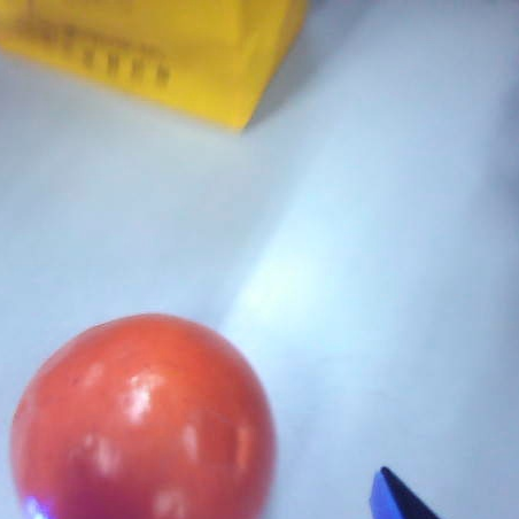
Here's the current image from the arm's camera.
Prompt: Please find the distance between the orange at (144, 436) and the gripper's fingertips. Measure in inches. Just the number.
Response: 1.7

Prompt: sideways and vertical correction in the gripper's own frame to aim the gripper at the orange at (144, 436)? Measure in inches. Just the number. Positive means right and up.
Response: [-0.5, -1.1]

